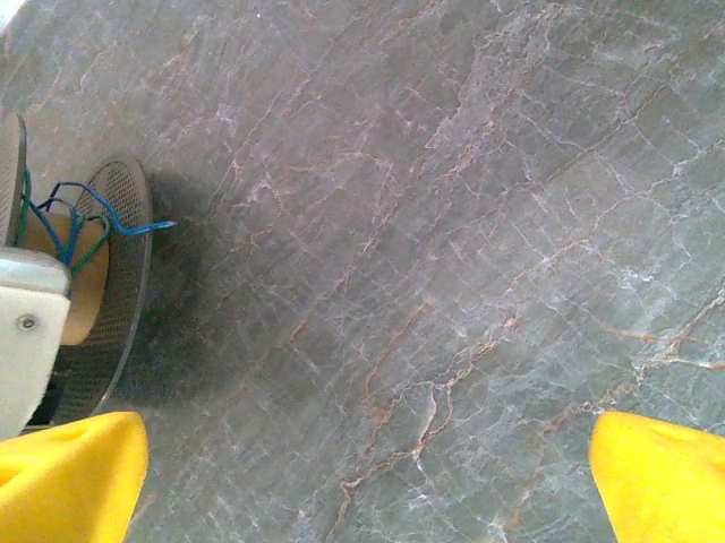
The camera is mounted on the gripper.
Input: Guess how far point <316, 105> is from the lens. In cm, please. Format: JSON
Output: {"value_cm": 28.4}
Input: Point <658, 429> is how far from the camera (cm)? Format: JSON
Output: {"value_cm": 8.2}
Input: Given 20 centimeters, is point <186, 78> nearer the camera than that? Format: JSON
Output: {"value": false}
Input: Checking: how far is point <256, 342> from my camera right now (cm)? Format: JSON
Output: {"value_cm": 28.4}
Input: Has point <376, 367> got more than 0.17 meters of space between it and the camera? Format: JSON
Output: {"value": true}
